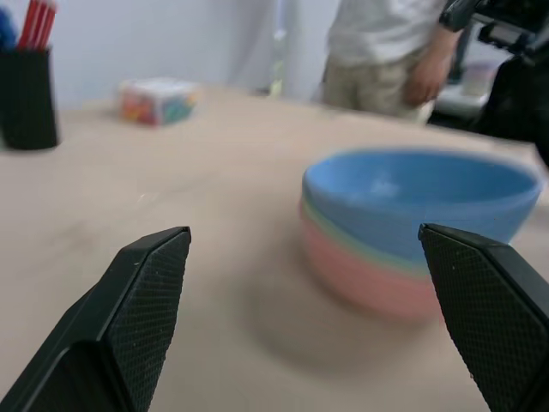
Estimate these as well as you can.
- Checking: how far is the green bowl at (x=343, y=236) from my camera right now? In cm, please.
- 18.6 centimeters, roughly.
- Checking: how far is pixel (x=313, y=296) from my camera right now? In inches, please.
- About 9.2 inches from the camera.
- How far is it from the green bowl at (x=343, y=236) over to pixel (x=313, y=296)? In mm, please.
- Around 66 millimeters, point to point.
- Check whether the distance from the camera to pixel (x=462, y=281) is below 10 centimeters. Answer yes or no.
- Yes
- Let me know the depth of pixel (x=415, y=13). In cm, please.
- I'd say 84.9 centimeters.
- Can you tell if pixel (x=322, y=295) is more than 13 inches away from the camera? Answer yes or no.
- No
